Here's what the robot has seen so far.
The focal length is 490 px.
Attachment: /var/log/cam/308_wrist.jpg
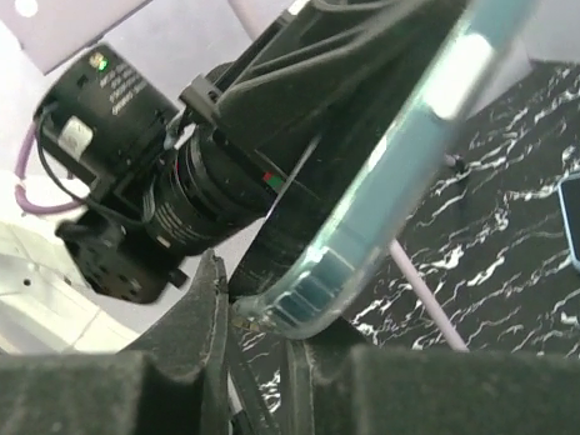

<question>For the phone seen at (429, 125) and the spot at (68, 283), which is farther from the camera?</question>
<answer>The spot at (68, 283) lies farther out.</answer>
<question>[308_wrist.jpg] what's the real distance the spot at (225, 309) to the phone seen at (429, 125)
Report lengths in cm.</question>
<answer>About 5.5 cm.</answer>
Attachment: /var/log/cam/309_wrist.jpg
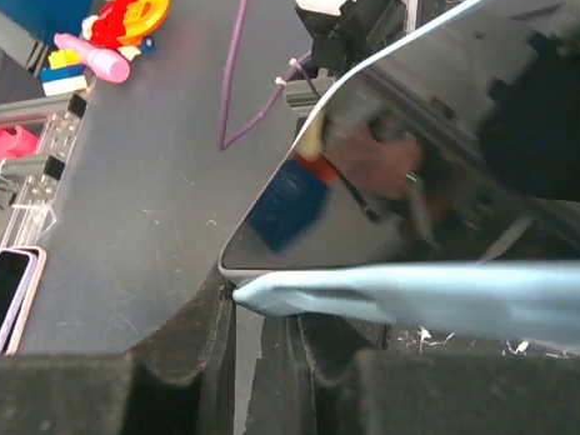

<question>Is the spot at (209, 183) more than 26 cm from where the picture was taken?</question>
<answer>yep</answer>
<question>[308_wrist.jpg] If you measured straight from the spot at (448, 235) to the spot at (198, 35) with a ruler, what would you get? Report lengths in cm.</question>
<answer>About 44.7 cm.</answer>
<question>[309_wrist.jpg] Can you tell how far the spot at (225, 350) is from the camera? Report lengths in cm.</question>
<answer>I'd say 8.4 cm.</answer>
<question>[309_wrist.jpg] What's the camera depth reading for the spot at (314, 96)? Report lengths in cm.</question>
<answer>The camera is 55.7 cm from the spot at (314, 96).</answer>
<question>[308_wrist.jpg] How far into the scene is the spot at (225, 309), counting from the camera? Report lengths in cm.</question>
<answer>Somewhere near 10.3 cm.</answer>
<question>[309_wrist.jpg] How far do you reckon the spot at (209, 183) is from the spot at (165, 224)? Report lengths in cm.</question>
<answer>Straight line: 7.3 cm.</answer>
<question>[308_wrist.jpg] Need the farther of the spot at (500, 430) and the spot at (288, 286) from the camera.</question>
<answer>The spot at (288, 286), it's more distant.</answer>
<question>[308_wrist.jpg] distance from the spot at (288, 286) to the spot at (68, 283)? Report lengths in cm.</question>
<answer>Best guess: 45.0 cm.</answer>
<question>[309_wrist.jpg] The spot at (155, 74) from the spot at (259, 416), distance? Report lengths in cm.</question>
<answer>roughly 49.7 cm</answer>
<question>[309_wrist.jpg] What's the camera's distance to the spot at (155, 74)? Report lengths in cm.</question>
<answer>Its depth is about 70.5 cm.</answer>
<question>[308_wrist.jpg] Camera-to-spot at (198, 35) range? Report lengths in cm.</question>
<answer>Looks like 69.6 cm.</answer>
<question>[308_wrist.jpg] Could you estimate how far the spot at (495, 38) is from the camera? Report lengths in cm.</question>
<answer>I'd estimate 9.4 cm.</answer>
